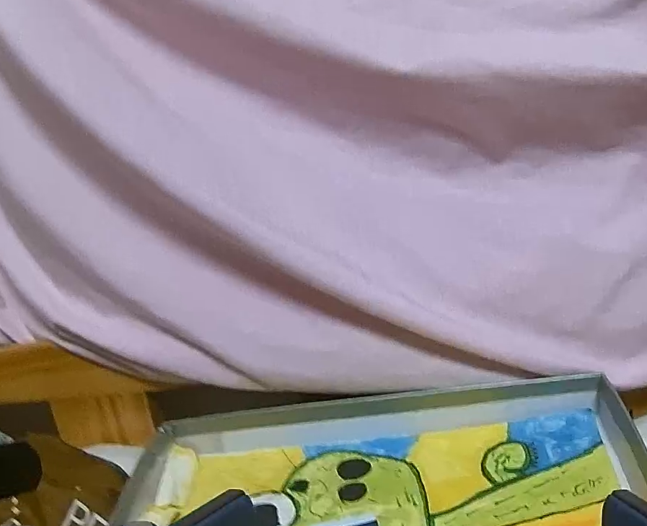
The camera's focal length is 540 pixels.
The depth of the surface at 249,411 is 414 millimetres.
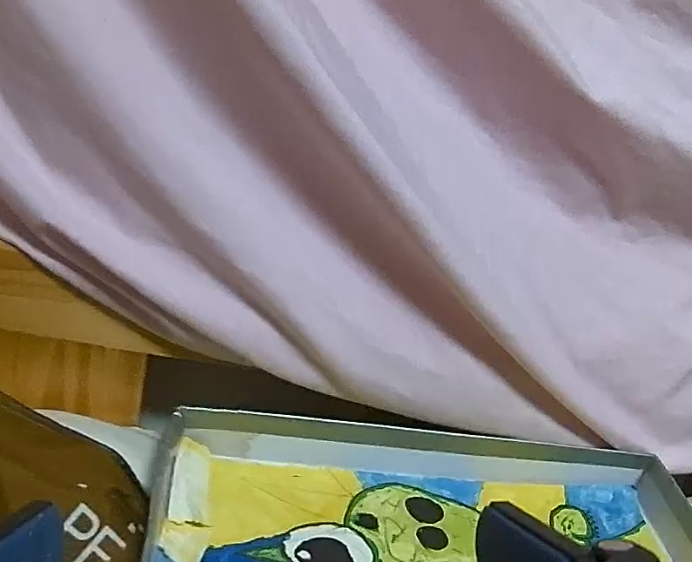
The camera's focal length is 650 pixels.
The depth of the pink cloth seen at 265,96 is 344 millimetres.
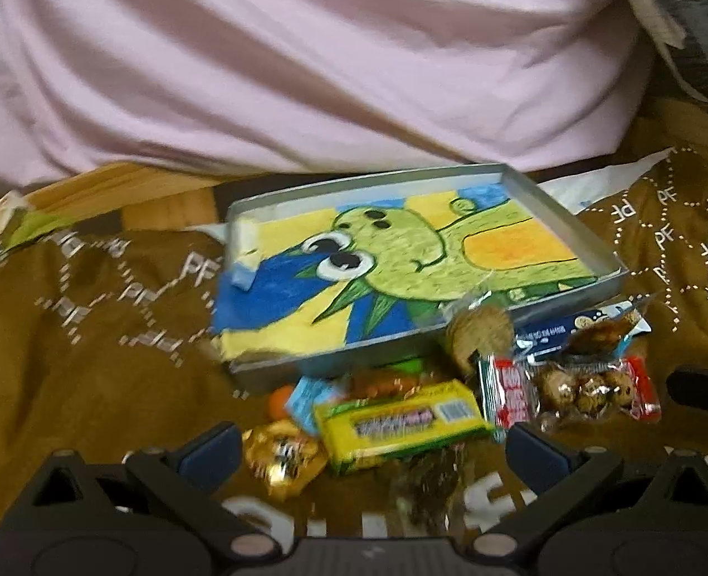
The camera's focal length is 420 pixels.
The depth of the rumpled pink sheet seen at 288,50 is 384 millimetres.
